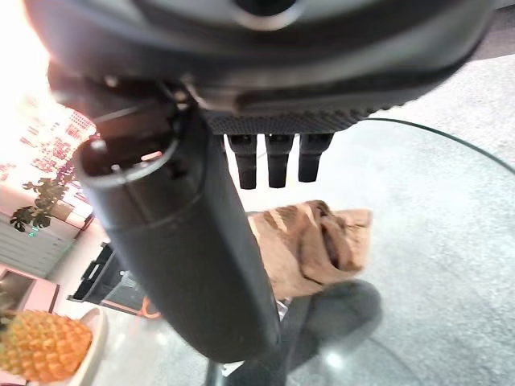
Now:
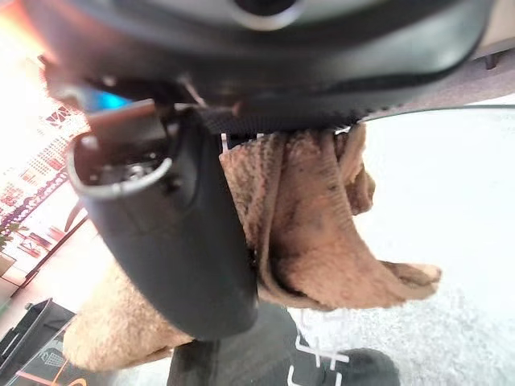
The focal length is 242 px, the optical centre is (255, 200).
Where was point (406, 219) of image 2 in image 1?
[415, 178]
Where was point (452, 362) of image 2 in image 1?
[425, 293]
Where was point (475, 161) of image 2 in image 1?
[490, 123]
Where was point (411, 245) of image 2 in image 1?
[413, 202]
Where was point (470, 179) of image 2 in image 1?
[480, 142]
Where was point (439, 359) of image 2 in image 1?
[416, 290]
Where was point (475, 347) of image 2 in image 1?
[446, 284]
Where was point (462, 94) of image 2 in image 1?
[495, 46]
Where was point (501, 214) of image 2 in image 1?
[499, 177]
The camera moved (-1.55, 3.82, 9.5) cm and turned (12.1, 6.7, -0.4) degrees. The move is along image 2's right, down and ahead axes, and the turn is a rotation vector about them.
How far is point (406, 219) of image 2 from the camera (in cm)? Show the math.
In image 1: (415, 178)
Lens distortion: small
With the camera's turn undone = (415, 178) rotated by (-12.1, -6.7, 0.4) degrees = (377, 230)
Disparity in x = 377 − 406 = -29 px
Pixels from centre = 377 − 255 = 122 px
Depth = (focal length × move right − pixels from centre × move ahead) / disparity = (242 × (-1.55) − 122 × 9.5) / (-29) = (-375.1 − 1159) / (-29) = -1534.1 / (-29) = 52.9 cm
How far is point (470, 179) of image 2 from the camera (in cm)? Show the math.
In image 1: (480, 142)
Lens distortion: small
With the camera's turn undone = (480, 142) rotated by (-12.1, -6.7, 0.4) degrees = (428, 198)
Disparity in x = 428 − 470 = -42 px
Pixels from centre = 428 − 255 = 173 px
Depth = (focal length × move right − pixels from centre × move ahead) / disparity = (242 × (-1.55) − 173 × 9.5) / (-42) = (-375.1 − 1643.5) / (-42) = -2018.6 / (-42) = 48.1 cm
